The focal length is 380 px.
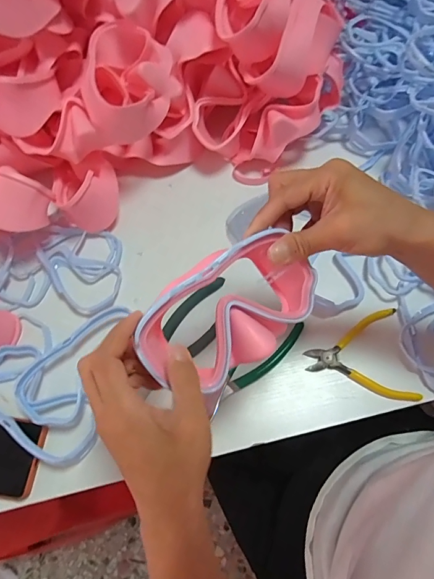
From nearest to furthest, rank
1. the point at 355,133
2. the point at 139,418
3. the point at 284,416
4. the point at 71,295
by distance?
the point at 139,418, the point at 284,416, the point at 71,295, the point at 355,133

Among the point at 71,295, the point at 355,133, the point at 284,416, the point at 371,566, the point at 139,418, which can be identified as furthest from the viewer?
the point at 355,133

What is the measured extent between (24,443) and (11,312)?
0.528 feet

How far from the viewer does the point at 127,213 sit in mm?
513

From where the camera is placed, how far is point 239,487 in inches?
22.39

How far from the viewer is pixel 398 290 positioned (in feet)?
1.48

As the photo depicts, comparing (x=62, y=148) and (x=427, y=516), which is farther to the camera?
(x=62, y=148)

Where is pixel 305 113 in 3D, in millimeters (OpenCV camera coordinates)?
(110, -218, 486)

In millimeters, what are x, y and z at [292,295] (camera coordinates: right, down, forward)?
(62, 5, 316)

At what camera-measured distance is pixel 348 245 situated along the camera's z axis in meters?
0.28

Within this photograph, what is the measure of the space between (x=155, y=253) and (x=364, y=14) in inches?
17.21

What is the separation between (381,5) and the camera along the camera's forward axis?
0.54 meters

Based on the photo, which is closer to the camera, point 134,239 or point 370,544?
point 370,544

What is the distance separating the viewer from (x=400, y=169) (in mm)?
496

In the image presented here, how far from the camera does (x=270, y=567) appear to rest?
51.5cm

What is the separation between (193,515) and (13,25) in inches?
19.28

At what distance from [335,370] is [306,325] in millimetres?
61

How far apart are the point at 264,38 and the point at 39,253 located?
358mm

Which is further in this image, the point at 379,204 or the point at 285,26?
the point at 285,26

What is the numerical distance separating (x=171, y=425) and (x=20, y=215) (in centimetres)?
31.9

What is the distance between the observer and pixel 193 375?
0.833 feet

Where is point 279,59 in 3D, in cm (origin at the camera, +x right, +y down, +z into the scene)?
(7.2, -26.1, 44.7)

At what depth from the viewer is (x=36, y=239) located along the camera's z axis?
1.626 feet
